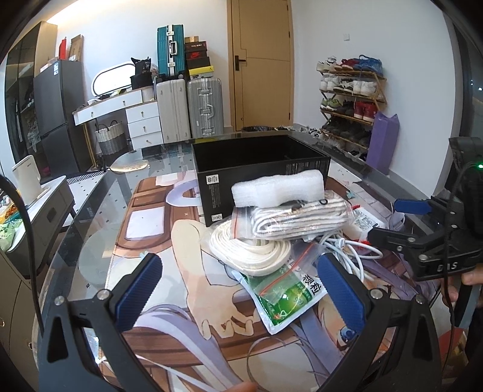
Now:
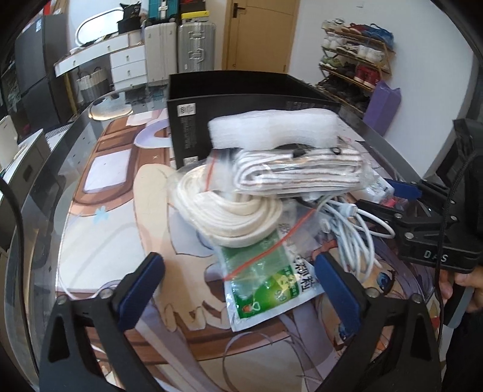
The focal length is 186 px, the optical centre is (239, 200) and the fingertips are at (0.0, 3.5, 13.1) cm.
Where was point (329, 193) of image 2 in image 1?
[326, 233]
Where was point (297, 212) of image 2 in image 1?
[301, 250]
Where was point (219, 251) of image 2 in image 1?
[245, 280]
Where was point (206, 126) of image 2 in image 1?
[229, 191]
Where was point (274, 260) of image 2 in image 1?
[288, 281]
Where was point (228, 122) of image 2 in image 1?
[245, 187]
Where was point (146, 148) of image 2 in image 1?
[177, 206]
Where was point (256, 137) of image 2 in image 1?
[266, 198]
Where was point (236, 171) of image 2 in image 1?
[253, 224]
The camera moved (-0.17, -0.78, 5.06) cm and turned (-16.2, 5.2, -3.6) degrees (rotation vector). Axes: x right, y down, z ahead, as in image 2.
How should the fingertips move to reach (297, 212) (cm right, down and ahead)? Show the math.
Same point in image 1: (301, 250)
Lens distortion: small
Corrected for the turn = (301, 250) rotated by (16.2, -5.2, 3.6) degrees = (279, 199)
Shift in x = 279 - 297 = -18 px
Pixels from centre = 279 - 239 = 40 px
Depth = (focal length * move right - pixels from centre * move ahead) / shift = (186 * (-0.17) - 40 * 5.06) / (-18) = (-31.62 - 202.4) / (-18) = -234.02 / (-18) = 13.0 cm
Right of the camera = (x - centre x) * depth / focal length = (297 - 239) * 13.0 / 186 = 4.1 cm
Down from the camera = (y - centre y) * depth / focal length = (212 - 200) * 13.0 / 186 = 0.8 cm
From the fingertips = (right, down, depth) - fingertips = (4.1, 0.8, 13.0) - (0.0, 3.5, 13.1) = (4.1, -2.7, -0.1) cm
If I closed now, would that point be between the fingertips? no
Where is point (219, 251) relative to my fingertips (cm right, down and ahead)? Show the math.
Same point in image 1: (245, 280)
Lens distortion: too large to triangulate
Depth: about 11.9 cm
Right of the camera = (x - centre x) * depth / focal length = (219 - 239) * 11.9 / 186 = -1.3 cm
Down from the camera = (y - centre y) * depth / focal length = (251 - 200) * 11.9 / 186 = 3.3 cm
From the fingertips = (right, down, depth) - fingertips = (-1.3, 3.3, 11.9) - (0.0, 3.5, 13.1) = (-1.3, -0.2, -1.2) cm
If I closed now, would that point be between the fingertips? yes
